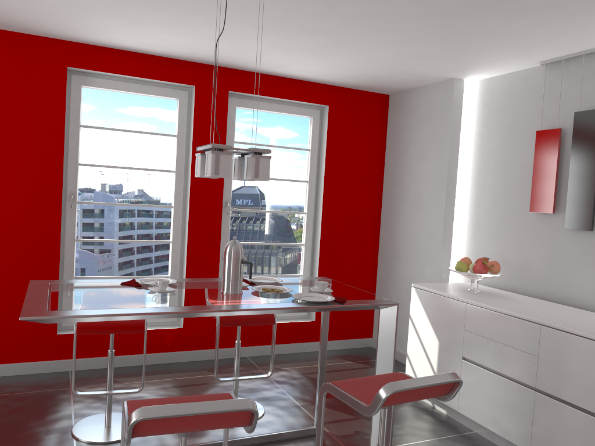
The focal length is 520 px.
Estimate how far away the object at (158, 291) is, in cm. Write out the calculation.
Edge pixels: (149, 290), (175, 288)
Physical size ≈ 12.6 cm
Size in pixels = √((175 - 149)² + (290 - 288)²) = 26 px
Distance = focal length × physical size / size in pixels = 520 × 12.6 / 26 = 252.0 cm
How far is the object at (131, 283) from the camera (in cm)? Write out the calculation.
Edge pixels: (120, 284), (141, 286)
Physical size ≈ 11.1 cm
Size in pixels = √((141 - 120)² + (286 - 284)²) = 21 px
Distance = focal length × physical size / size in pixels = 520 × 11.1 / 21 = 274.9 cm
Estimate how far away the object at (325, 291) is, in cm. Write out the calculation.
Edge pixels: (310, 289), (332, 291)
Physical size ≈ 12.2 cm
Size in pixels = √((332 - 310)² + (291 - 289)²) = 22 px
Distance = focal length × physical size / size in pixels = 520 × 12.2 / 22 = 288.4 cm
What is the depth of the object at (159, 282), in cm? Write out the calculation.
Edge pixels: (138, 281), (176, 282)
Physical size ≈ 20.4 cm
Size in pixels = √((176 - 138)² + (282 - 281)²) = 38 px
Distance = focal length × physical size / size in pixels = 520 × 20.4 / 38 = 279.2 cm
